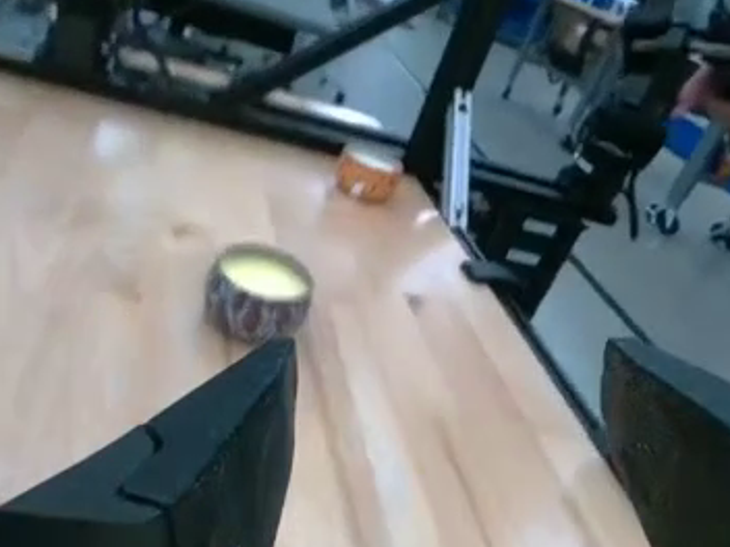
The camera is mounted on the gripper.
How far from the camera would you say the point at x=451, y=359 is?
Approximately 17.8 inches.
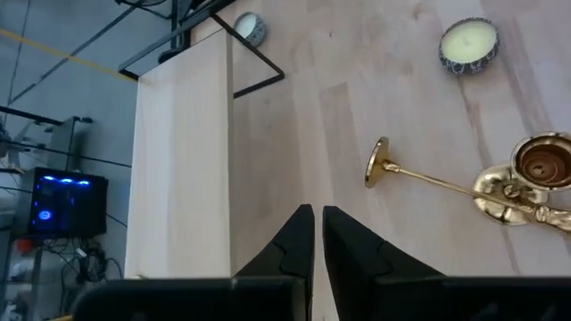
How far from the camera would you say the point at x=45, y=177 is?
Approximately 81.4 inches.
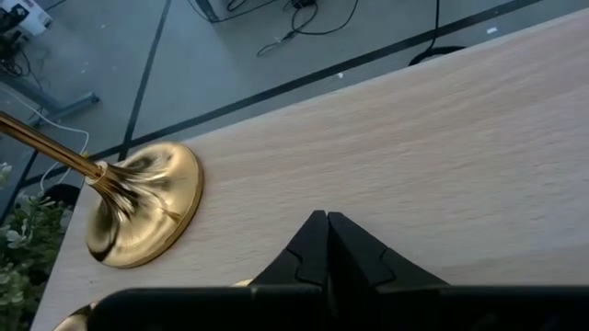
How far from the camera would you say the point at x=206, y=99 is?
Approximately 63.5 inches.
